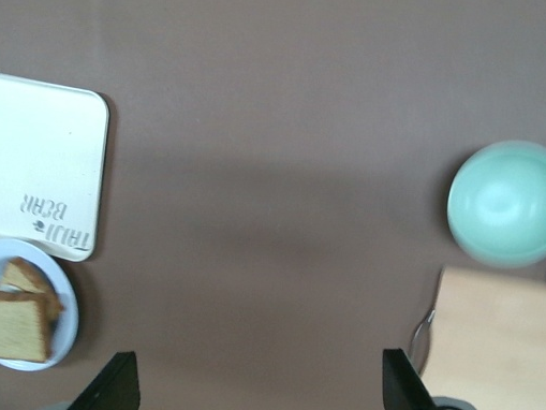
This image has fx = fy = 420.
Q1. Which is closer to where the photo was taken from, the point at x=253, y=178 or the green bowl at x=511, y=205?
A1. green bowl at x=511, y=205

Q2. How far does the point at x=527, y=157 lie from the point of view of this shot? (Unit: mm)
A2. 464

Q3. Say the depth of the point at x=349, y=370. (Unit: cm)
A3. 58.5

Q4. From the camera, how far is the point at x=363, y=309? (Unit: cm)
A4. 57.0

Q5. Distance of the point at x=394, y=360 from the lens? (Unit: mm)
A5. 136

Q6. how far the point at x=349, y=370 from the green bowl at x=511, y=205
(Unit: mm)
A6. 312

